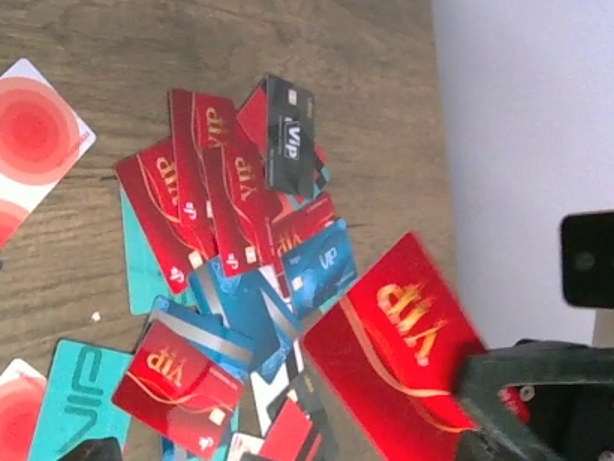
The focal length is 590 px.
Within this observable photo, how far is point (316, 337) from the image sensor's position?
178 mm

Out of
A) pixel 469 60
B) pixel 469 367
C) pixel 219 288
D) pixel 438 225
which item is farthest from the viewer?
pixel 469 60

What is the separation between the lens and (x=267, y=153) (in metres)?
0.42

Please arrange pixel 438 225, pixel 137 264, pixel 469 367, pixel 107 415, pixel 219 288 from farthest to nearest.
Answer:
pixel 438 225 → pixel 219 288 → pixel 137 264 → pixel 107 415 → pixel 469 367

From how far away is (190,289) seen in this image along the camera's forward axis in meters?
0.36

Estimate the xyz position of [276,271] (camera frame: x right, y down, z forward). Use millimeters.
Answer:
(-22, 30, 424)

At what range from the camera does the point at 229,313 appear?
1.267ft

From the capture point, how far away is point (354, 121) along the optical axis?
0.52 m

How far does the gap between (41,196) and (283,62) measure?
223 mm

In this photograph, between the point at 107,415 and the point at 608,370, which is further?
the point at 107,415

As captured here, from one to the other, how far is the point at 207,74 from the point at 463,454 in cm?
33.9

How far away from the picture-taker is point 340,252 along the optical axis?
486 millimetres

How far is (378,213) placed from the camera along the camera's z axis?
1.759 ft

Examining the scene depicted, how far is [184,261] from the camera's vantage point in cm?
36.1

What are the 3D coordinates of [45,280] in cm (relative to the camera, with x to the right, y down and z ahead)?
(-13.3, 2.6, 29.3)

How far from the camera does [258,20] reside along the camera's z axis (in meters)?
0.43

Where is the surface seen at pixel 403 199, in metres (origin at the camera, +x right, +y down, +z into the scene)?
(0.093, -0.029, 0.571)

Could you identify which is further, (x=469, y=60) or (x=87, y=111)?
(x=469, y=60)

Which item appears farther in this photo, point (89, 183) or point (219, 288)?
point (219, 288)

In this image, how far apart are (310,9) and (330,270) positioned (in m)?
0.21

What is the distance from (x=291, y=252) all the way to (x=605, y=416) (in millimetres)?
262

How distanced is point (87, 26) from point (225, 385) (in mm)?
231

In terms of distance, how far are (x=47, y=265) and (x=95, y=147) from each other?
71 millimetres
